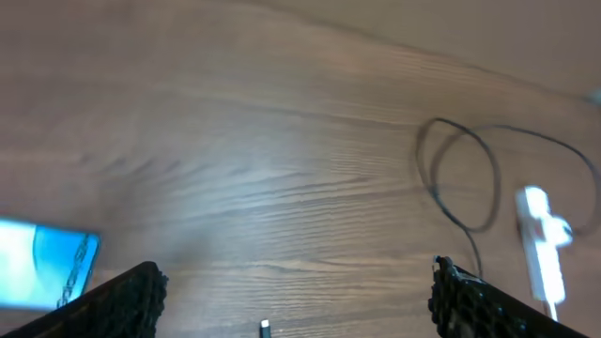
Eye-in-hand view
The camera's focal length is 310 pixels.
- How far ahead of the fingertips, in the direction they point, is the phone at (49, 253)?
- Approx. 15.8 cm
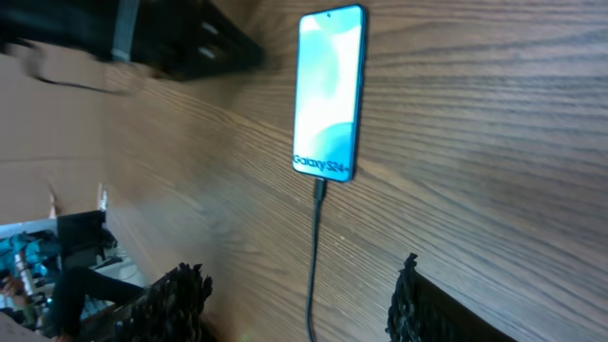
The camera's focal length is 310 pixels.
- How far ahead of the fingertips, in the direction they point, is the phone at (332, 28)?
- Approx. 23.3 cm
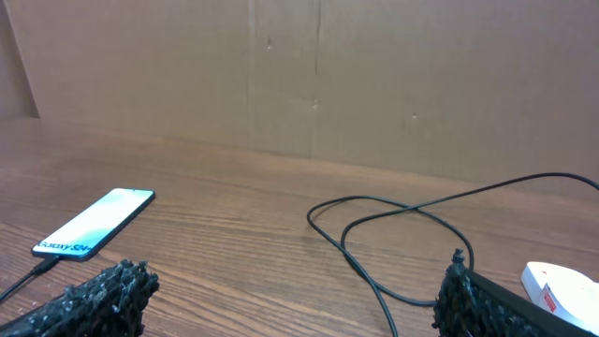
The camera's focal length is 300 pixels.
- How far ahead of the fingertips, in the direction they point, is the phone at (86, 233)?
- Approx. 24.8 cm
